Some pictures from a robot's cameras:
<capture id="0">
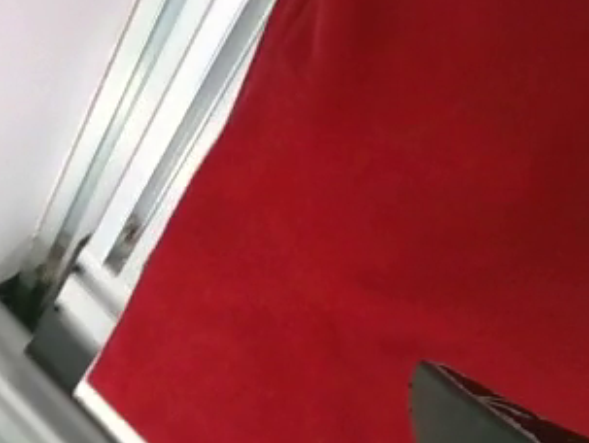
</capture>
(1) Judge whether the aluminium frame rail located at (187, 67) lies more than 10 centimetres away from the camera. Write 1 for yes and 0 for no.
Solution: 1
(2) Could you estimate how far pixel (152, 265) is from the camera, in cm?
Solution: approximately 26.9 centimetres
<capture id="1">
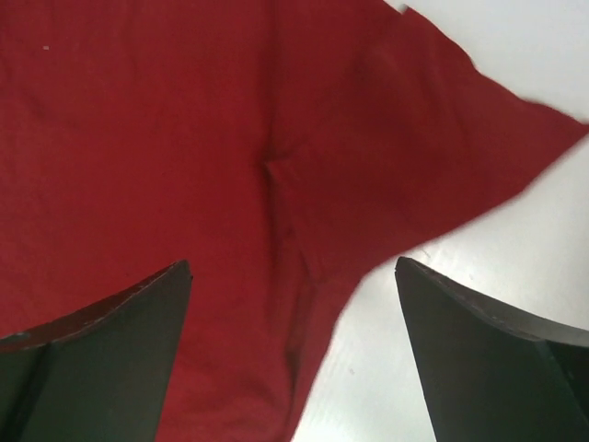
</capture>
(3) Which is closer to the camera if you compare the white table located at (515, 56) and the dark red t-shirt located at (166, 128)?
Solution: the white table
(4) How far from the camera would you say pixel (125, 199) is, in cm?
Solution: approximately 30.8 centimetres
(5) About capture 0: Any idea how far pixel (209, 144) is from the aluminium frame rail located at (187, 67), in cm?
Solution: approximately 2.6 centimetres
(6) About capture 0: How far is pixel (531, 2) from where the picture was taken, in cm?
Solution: approximately 17.5 centimetres
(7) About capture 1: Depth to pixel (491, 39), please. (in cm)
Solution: approximately 24.6 centimetres
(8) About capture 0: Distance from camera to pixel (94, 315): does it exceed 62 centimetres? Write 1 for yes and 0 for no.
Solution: 0
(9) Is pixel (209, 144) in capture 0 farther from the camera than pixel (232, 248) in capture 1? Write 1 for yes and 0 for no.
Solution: 0
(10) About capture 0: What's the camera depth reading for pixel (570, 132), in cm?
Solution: approximately 18.0 centimetres
